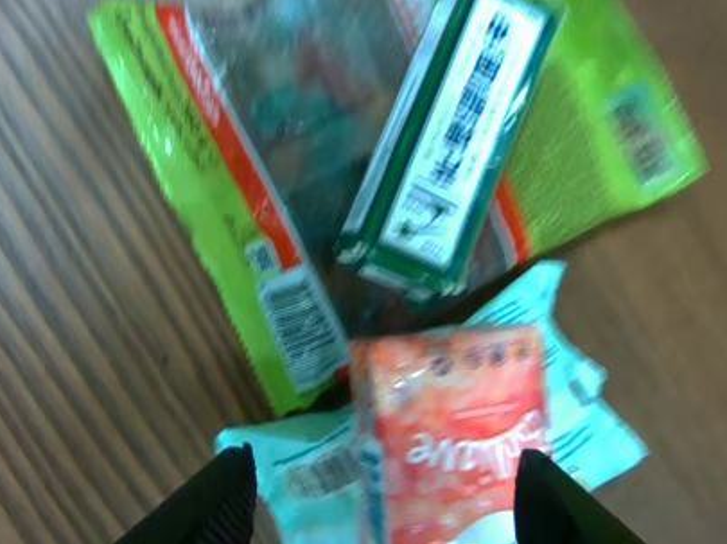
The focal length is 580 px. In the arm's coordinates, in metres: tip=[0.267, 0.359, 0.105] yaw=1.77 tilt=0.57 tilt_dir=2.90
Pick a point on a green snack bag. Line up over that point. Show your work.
Green snack bag: at (259, 83)
Spot straight below the gripper: (304, 392)
Error right in the image ≈ -0.017 m
Error up in the image ≈ 0.094 m
Image right, in the arm's axes = (cos(yaw), sin(yaw)) = (cos(1.77), sin(1.77)) = (-0.198, 0.980)
Image up, in the arm's axes = (-sin(yaw), cos(yaw)) = (-0.980, -0.198)
Move = error right × image right + error up × image up = -0.017 × (-0.198, 0.980) + 0.094 × (-0.980, -0.198) = (-0.089, -0.035) m
Goal = tip + move = (0.267, 0.359) + (-0.089, -0.035) = (0.178, 0.324) m
Distance to move = √((-0.089)² + (-0.035)²) = 0.096 m
Lined up to begin with (within 0.02 m)? 0.096 ≥ 0.02, so no
